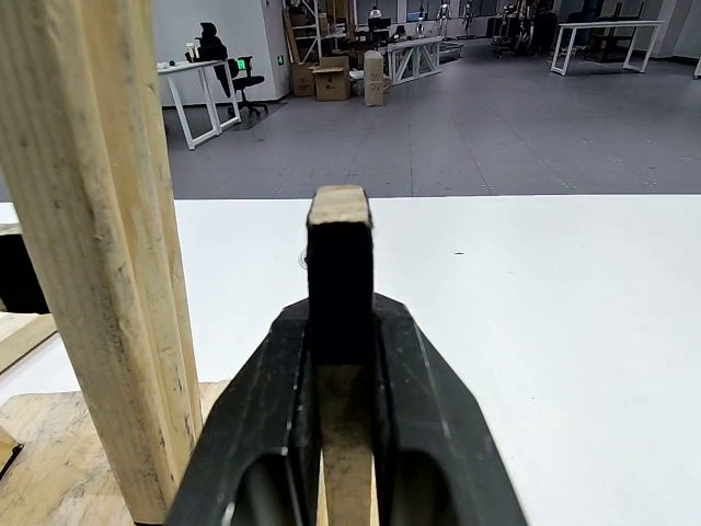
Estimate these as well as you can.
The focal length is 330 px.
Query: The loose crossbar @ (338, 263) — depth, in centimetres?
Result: 6.5
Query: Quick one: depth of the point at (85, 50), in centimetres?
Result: 5.9
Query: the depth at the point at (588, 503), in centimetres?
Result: 14.9
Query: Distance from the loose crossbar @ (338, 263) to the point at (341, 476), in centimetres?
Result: 5.8
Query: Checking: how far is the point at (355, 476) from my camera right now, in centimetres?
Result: 8.6
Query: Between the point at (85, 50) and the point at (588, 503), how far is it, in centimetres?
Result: 22.9
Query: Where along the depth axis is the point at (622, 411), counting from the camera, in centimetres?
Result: 18.2
